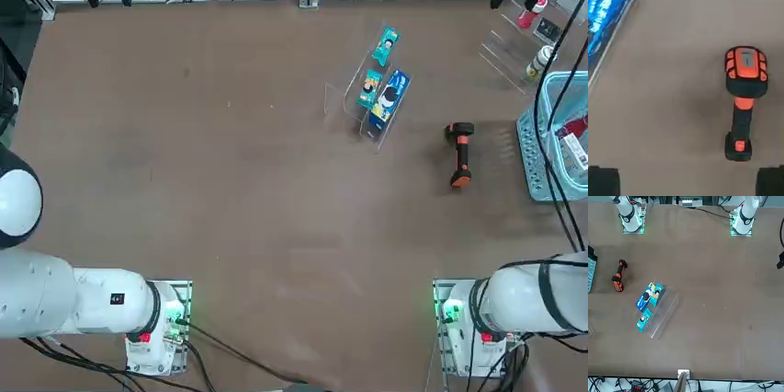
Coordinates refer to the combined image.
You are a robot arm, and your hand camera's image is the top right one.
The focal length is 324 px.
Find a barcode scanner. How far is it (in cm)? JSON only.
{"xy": [741, 102], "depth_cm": 53.3}
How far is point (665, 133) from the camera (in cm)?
63.0
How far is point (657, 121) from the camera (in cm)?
62.4
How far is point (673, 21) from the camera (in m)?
0.576
